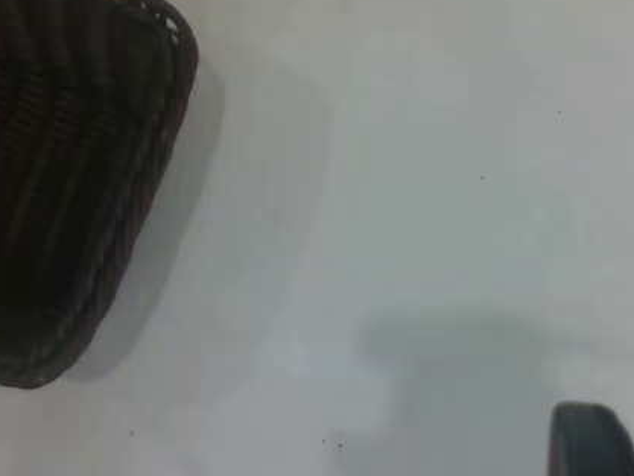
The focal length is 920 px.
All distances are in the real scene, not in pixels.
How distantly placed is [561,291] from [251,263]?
0.179m

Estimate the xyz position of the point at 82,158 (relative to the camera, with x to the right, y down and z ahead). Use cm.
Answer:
(-13.0, -4.4, 52.3)

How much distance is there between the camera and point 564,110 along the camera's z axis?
0.540 m

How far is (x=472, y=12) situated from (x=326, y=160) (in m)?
0.125

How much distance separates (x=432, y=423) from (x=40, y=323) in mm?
219

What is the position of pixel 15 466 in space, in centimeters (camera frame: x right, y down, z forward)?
(-16.3, 12.4, 51.5)

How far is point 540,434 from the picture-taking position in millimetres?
517

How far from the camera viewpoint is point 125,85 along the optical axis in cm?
50.4

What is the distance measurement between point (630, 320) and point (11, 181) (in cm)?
35.6

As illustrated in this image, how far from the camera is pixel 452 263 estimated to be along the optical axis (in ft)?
1.734

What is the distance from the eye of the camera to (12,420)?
518 millimetres

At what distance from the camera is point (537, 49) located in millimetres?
544

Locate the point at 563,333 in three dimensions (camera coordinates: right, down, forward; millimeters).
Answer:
(141, 55, 524)

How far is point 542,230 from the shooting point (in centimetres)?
53.1

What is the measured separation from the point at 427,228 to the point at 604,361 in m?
0.126

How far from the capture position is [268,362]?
52.1cm

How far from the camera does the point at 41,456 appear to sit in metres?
0.515

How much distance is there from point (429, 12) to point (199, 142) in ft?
0.510
